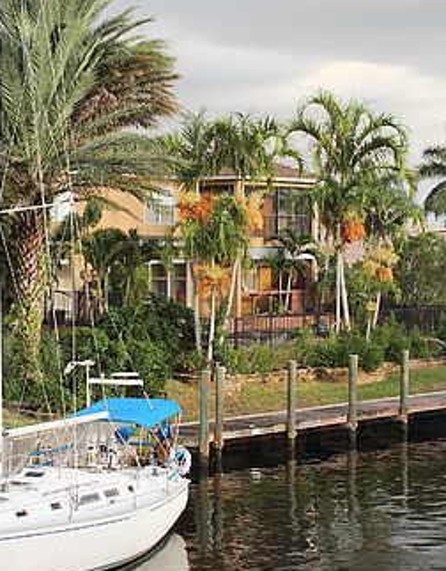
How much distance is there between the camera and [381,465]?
131 ft

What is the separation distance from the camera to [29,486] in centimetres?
2539

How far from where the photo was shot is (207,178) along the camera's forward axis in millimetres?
49319

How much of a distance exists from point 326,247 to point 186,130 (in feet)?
40.0

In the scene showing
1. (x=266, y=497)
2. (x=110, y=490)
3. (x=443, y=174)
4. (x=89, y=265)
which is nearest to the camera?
(x=110, y=490)

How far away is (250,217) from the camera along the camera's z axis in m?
47.7

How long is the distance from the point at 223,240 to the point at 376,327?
12695mm

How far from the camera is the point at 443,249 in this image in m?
68.9

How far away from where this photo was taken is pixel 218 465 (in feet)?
127

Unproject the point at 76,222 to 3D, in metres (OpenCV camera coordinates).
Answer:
(-6.08, -2.61, 51.43)

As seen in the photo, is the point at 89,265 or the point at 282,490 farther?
the point at 89,265

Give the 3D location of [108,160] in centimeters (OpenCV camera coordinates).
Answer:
(-367, -401, 3970)

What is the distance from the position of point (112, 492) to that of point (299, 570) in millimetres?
4380

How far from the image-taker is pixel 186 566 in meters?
27.5

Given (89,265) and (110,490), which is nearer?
(110,490)

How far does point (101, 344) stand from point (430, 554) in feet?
55.2

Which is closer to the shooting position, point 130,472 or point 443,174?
point 130,472

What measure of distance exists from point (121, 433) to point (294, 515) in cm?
500

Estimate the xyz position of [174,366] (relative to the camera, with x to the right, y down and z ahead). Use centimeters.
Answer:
(-183, 300, 4661)

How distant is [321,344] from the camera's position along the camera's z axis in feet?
169

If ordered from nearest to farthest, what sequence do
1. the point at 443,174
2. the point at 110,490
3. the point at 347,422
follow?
the point at 110,490 → the point at 347,422 → the point at 443,174

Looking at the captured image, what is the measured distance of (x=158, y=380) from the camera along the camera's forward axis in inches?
1683

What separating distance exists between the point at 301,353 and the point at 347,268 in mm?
9977
